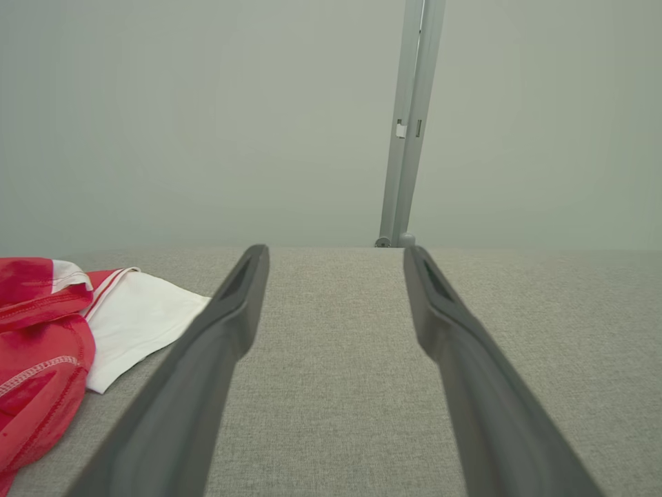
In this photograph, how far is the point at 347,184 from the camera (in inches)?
28.54

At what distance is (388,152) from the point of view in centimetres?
69.9

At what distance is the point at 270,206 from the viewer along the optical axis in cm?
73.4

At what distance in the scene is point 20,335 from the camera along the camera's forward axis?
25.2 centimetres

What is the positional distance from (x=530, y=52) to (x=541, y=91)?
81 mm

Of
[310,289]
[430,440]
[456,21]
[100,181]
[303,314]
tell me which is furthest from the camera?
[100,181]

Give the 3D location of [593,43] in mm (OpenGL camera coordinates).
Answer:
(513, 401, -631)

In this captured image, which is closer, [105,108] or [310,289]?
[310,289]

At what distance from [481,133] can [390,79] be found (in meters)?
0.23

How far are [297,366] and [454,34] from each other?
0.65 metres

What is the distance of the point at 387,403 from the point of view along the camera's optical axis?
0.24 m

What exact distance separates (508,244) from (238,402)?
31.06 inches

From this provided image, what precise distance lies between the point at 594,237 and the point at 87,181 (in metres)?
1.19

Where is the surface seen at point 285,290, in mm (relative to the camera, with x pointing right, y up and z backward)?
(-48, -44, -360)

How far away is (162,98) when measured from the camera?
615mm

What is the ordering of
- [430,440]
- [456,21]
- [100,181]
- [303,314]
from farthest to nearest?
[100,181], [456,21], [303,314], [430,440]

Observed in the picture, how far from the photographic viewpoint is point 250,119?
64.6 centimetres

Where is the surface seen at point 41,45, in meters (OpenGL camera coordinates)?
(-0.514, 0.360, -0.555)

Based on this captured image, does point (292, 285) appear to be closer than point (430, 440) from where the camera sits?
No

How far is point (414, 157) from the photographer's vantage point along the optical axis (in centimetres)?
71.9

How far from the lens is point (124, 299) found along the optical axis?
328mm

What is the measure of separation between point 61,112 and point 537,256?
0.86 m

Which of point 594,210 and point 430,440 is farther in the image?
point 594,210
